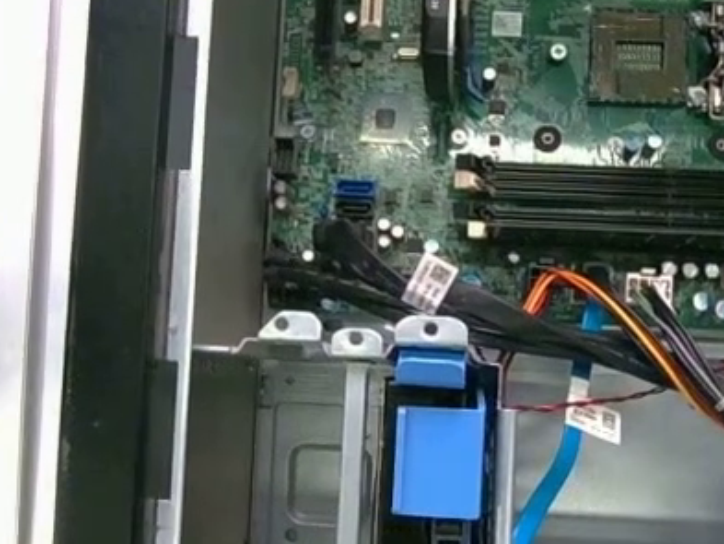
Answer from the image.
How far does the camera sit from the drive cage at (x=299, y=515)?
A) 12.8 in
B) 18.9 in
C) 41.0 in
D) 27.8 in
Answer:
A
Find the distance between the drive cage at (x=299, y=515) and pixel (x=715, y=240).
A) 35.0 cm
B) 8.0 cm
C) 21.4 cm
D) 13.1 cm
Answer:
C
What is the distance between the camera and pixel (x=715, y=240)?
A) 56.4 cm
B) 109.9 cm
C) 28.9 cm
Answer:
C
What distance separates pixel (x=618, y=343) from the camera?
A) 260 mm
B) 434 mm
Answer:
A
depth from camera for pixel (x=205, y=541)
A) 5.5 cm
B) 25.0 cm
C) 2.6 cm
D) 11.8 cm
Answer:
B
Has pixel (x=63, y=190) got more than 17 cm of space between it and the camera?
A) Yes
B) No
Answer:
A
